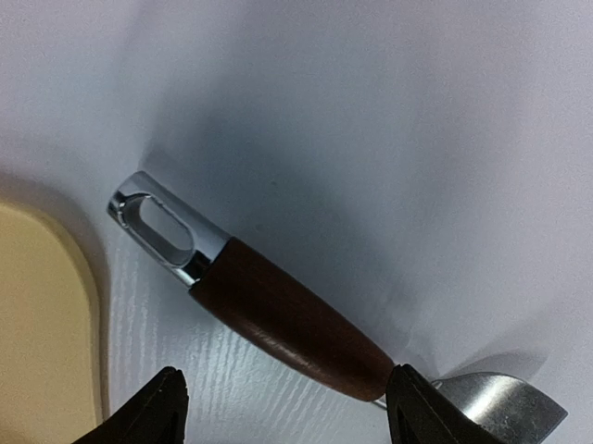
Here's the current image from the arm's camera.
Q1. how far the surface at (83,160) from the surface at (433,103)
(in centimeters)
A1. 13 cm

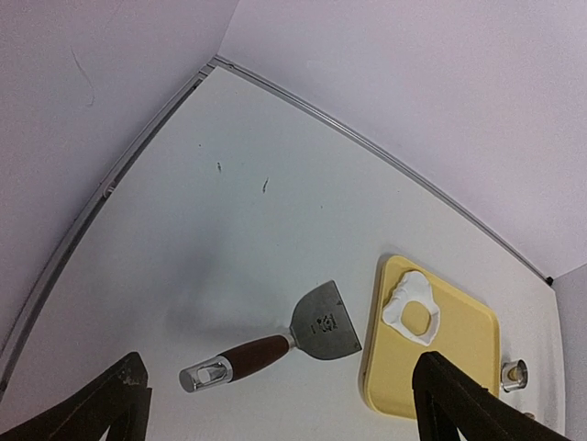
Q2. how far the surface at (266,428) from the surface at (547,262)
(in centimeters)
A2. 90 cm

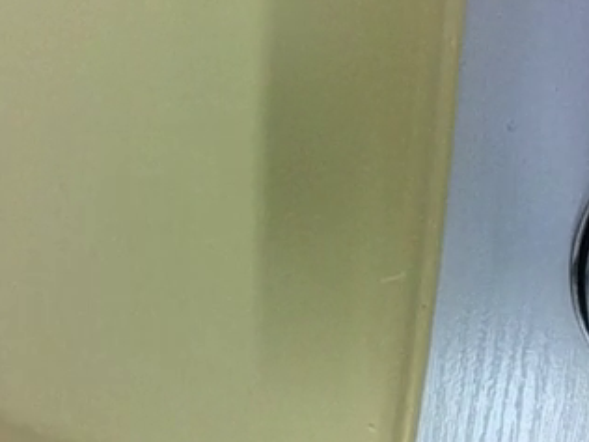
Q3. how far the surface at (200,206) from the surface at (38,68)
(in centimeters)
A3. 6 cm

